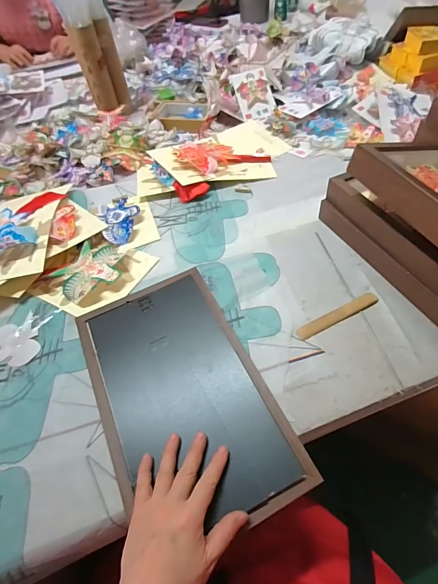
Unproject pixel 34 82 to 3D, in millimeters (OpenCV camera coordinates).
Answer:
(-596, -682, 1105)

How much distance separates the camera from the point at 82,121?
0.962m

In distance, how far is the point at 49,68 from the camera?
136.1 cm

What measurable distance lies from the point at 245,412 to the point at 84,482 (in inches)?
8.56

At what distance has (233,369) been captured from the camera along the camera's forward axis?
0.422 m

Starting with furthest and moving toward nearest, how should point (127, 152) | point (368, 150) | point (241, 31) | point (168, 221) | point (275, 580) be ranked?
point (241, 31)
point (127, 152)
point (168, 221)
point (368, 150)
point (275, 580)

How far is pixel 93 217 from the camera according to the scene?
0.692 metres

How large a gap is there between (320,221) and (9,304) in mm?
597

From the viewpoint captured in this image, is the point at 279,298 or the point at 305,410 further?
the point at 279,298

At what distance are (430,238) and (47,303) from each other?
2.001 ft

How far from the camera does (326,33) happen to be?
3.356 ft

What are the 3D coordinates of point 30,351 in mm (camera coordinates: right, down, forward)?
(-301, 95, 537)

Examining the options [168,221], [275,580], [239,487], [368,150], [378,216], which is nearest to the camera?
[239,487]

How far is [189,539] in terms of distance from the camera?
291 mm

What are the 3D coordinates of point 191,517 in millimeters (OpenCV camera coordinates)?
(-24, 207, 298)

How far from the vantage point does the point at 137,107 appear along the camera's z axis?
107.0 cm

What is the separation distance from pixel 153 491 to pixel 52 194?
2.168ft

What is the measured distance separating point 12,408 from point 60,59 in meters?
1.572

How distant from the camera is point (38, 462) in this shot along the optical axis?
1.416 ft

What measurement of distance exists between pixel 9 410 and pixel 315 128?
0.903 m

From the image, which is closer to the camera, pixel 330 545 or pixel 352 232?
pixel 330 545

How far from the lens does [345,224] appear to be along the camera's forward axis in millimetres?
591

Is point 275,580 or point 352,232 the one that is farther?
point 352,232
